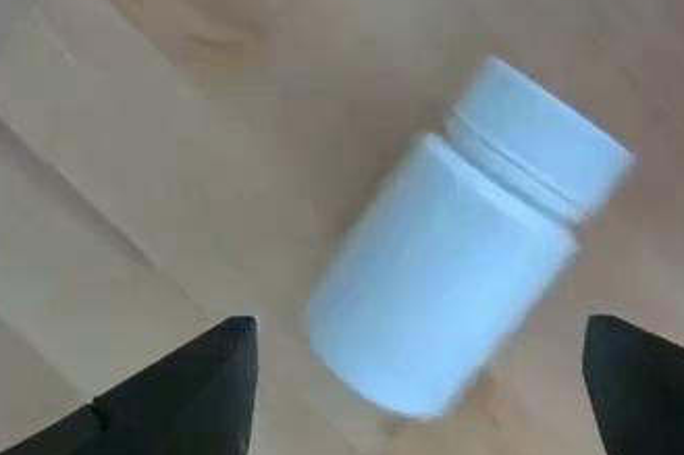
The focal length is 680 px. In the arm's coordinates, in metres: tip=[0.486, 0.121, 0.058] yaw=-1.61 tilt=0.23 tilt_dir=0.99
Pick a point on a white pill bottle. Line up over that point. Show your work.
White pill bottle: pixel (462, 252)
Where the gripper would land: (451, 303)
Offset right in the image ≈ 0.002 m
Offset up in the image ≈ 0.010 m
Image right, in the arm's axes = (cos(yaw), sin(yaw)) = (cos(-1.61), sin(-1.61)) = (-0.039, -0.999)
Image up, in the arm's axes = (-sin(yaw), cos(yaw)) = (0.999, -0.039)
Move = offset right × image right + offset up × image up = 0.002 × (-0.039, -0.999) + 0.010 × (0.999, -0.039) = (0.010, -0.002) m
Target = tip + move = (0.486, 0.121) + (0.010, -0.002) = (0.496, 0.119) m
Length of the move = √(0.010² + (-0.002)²) = 0.010 m
Lined up before the move (within 0.02 m)? 0.010 < 0.02, so yes
